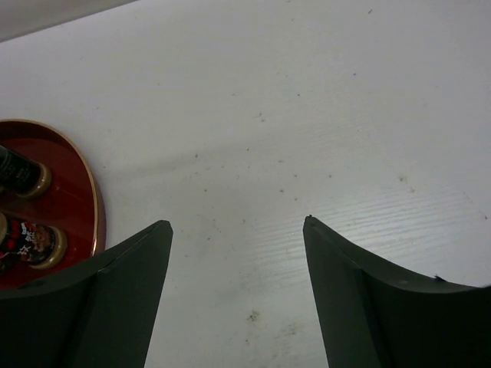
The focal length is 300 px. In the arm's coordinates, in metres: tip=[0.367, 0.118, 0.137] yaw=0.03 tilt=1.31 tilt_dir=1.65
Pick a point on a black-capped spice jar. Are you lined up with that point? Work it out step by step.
Black-capped spice jar: at (38, 245)
Going straight down, the gripper lands at: (269, 266)
Offset right in the image ≈ -0.195 m
Offset up in the image ≈ 0.020 m
Image right, in the arm's axes = (cos(yaw), sin(yaw)) = (cos(0.03), sin(0.03)) = (1.000, 0.030)
Image up, in the arm's axes = (-sin(yaw), cos(yaw)) = (-0.030, 1.000)
Move = offset right × image right + offset up × image up = -0.195 × (1.000, 0.030) + 0.020 × (-0.030, 1.000) = (-0.196, 0.014) m
Goal = tip + move = (0.367, 0.118) + (-0.196, 0.014) = (0.171, 0.132) m
Length of the move = √((-0.196)² + 0.014²) = 0.196 m
Lined up (within 0.02 m)? 0.196 ≥ 0.02, so no
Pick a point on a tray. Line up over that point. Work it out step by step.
Tray: at (70, 206)
Going straight down, the gripper lands at: (269, 266)
Offset right in the image ≈ -0.200 m
Offset up in the image ≈ 0.067 m
Image right, in the arm's axes = (cos(yaw), sin(yaw)) = (cos(0.03), sin(0.03)) = (1.000, 0.030)
Image up, in the arm's axes = (-sin(yaw), cos(yaw)) = (-0.030, 1.000)
Move = offset right × image right + offset up × image up = -0.200 × (1.000, 0.030) + 0.067 × (-0.030, 1.000) = (-0.202, 0.061) m
Goal = tip + move = (0.367, 0.118) + (-0.202, 0.061) = (0.165, 0.179) m
Length of the move = √((-0.202)² + 0.061²) = 0.211 m
Lined up before the move (within 0.02 m)? 0.211 ≥ 0.02, so no
